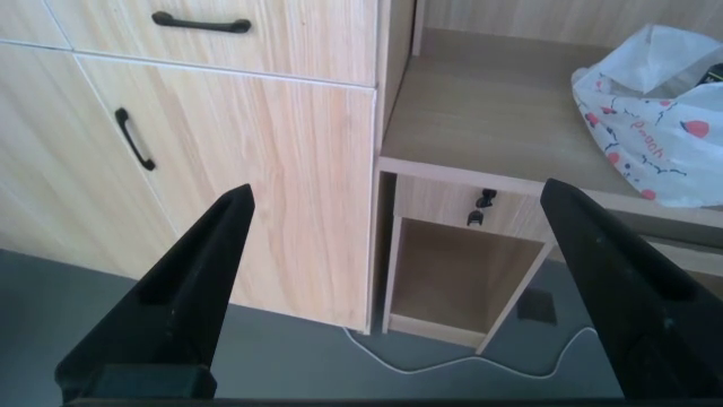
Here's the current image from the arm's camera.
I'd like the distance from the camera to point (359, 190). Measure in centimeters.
The camera is 59.5 cm from point (359, 190).
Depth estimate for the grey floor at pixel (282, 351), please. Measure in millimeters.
Close to 1023 mm.
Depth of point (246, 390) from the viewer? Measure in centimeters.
It's 95.8 cm away.
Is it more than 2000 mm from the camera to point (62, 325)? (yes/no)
No
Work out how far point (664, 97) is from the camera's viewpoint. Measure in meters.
Point (664, 97) sits about 0.602 m away.
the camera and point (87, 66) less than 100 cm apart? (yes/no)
Yes
